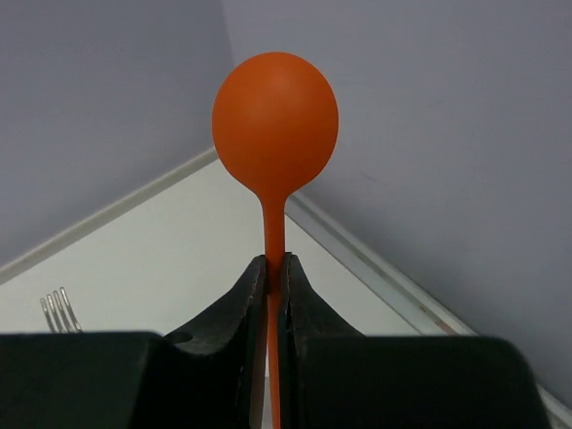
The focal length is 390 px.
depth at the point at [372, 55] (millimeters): 326
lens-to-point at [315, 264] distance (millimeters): 453
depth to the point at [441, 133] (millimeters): 314
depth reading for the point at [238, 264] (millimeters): 461
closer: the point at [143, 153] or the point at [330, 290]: point at [330, 290]
